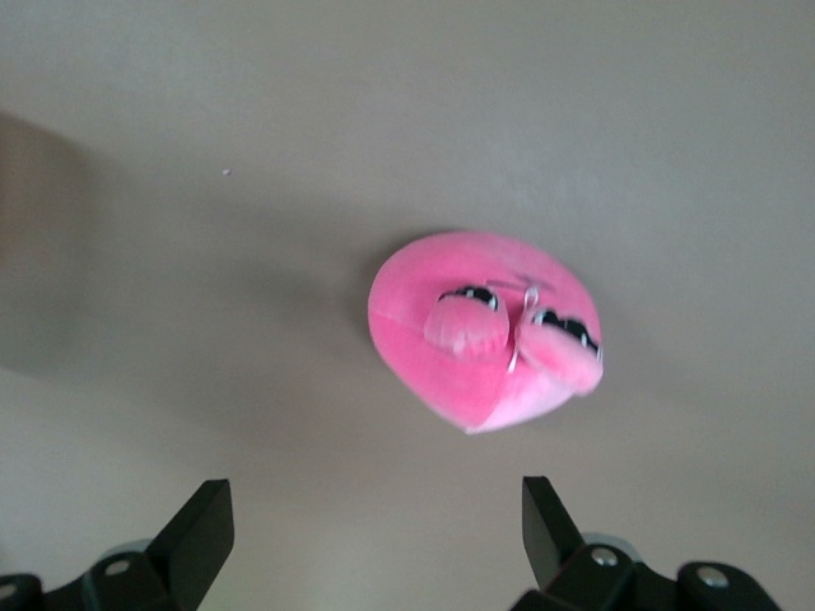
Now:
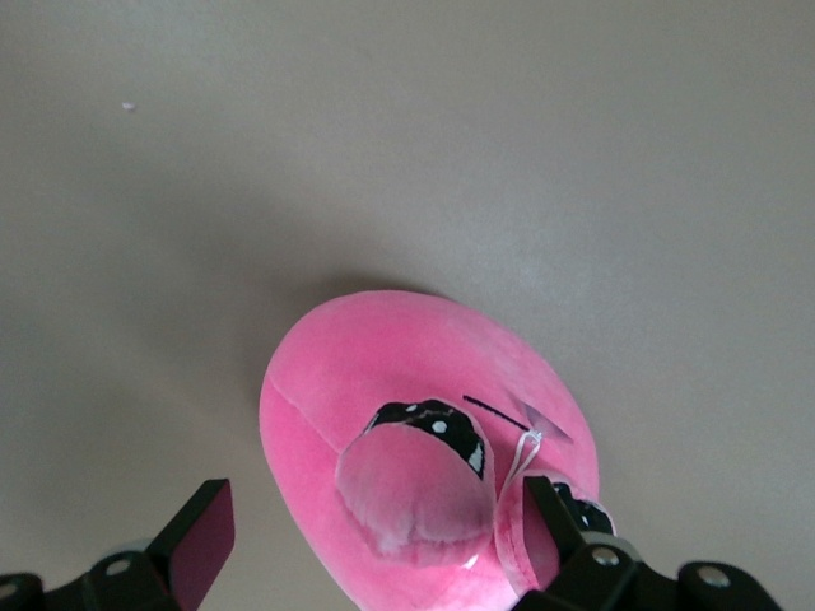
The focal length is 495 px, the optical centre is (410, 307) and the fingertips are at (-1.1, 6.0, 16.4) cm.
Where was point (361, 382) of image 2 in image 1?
[425, 291]
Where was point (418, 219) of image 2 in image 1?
[434, 184]
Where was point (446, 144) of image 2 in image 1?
[438, 128]
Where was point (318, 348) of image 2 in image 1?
[396, 281]
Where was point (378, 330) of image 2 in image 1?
[427, 260]
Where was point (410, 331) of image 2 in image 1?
[446, 255]
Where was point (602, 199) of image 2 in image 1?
[558, 129]
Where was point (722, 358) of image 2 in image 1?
[680, 215]
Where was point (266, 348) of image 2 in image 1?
[361, 300]
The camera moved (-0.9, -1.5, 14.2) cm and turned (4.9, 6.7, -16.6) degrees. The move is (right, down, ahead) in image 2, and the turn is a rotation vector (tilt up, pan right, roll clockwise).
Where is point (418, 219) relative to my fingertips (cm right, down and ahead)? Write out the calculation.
Same point in image 1: (434, 184)
Lens distortion: small, but the point shifts too little to triangulate reliably
Depth ~ 30.9 cm
Right of the camera = (x - centre x) * depth / focal length = (418 - 410) * 30.9 / 495 = 0.5 cm
Down from the camera = (y - centre y) * depth / focal length = (219 - 307) * 30.9 / 495 = -5.5 cm
Offset = (right, down, depth) - fingertips = (0.5, -5.5, 30.9) - (-1.1, 6.0, 16.4) = (1.6, -11.5, 14.5) cm
If I closed now, would that point be between the fingertips? no
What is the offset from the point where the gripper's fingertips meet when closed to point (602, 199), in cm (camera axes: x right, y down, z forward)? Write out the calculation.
Same point in image 1: (558, 129)
Lens distortion: small
Without the rotation = (558, 129) rotated by (-4.9, -6.7, 16.6) degrees = (531, 218)
Shift in x = 531 - 602 = -71 px
Pixels from centre = 531 - 410 = 121 px
Depth = (focal length * move right - pixels from centre * move ahead) / shift = (495 * (-0.9) - 121 * 14.2) / (-71) = (-445.5 - 1718.2) / (-71) = -2163.7 / (-71) = 30.5 cm
Right of the camera ~ 12.0 cm
Down from the camera ~ -6.8 cm
Offset = (right, down, depth) - fingertips = (12.0, -6.8, 30.5) - (-1.1, 6.0, 16.4) = (13.1, -12.8, 14.1) cm
If I closed now, would that point be between the fingertips? no
